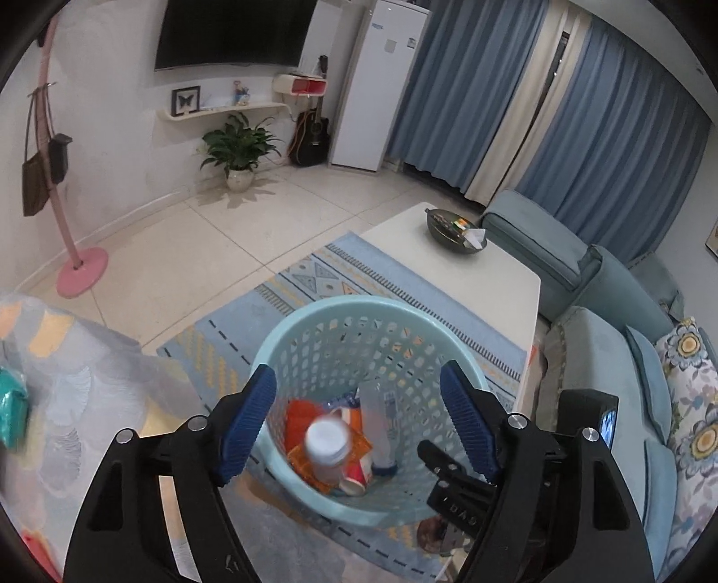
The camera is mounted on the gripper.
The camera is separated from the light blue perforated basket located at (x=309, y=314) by 30.9 cm.
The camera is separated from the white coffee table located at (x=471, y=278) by 89.6 cm.
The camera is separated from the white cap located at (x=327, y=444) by 23.0 cm.
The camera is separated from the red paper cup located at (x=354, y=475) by 33.2 cm.
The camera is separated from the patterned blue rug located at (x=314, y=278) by 71.3 cm.
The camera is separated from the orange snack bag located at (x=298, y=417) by 34.1 cm.
